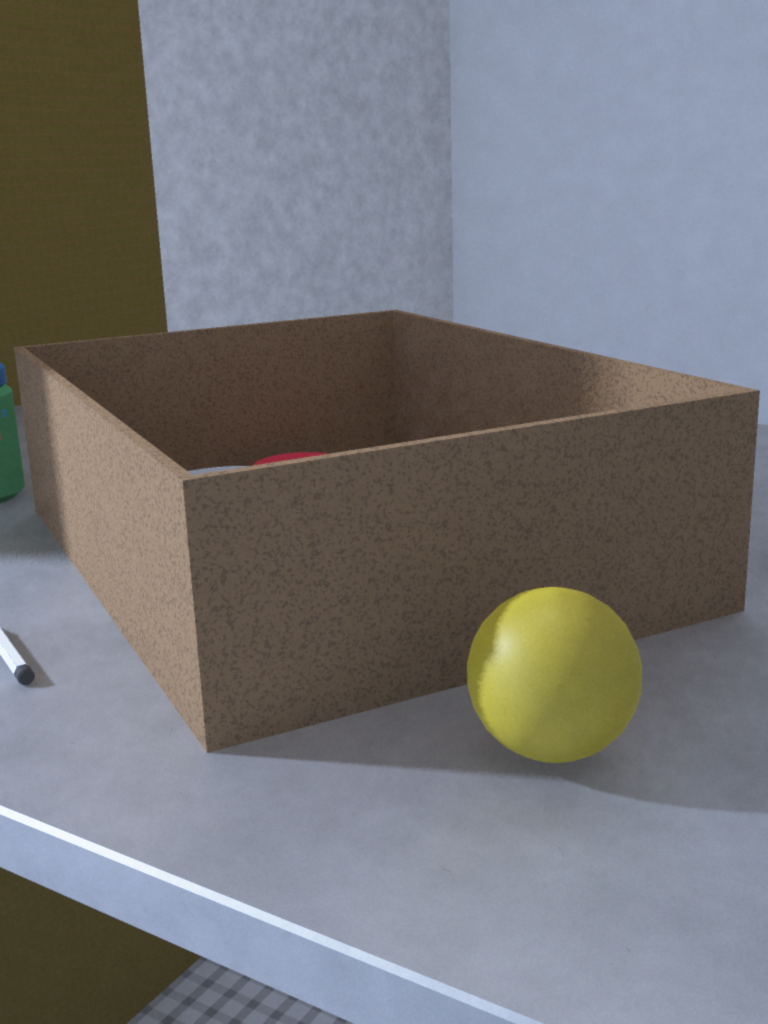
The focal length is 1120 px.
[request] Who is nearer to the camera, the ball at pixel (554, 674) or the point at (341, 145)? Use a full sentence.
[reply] Between the ball at pixel (554, 674) and the point at (341, 145), the one more in the foreground is the ball at pixel (554, 674).
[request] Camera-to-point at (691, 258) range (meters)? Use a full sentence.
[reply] Measured from the camera, the point at (691, 258) is 4.35 m away.
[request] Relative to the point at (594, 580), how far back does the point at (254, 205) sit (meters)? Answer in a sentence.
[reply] The depth of the point at (254, 205) minus the depth of the point at (594, 580) comes out to 4.00 m.
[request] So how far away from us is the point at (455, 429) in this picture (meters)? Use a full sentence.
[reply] The estimated depth of the point at (455, 429) from the camera is 0.84 m.
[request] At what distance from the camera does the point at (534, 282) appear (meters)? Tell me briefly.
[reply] The depth of the point at (534, 282) is 4.98 m.
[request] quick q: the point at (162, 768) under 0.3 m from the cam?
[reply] No.
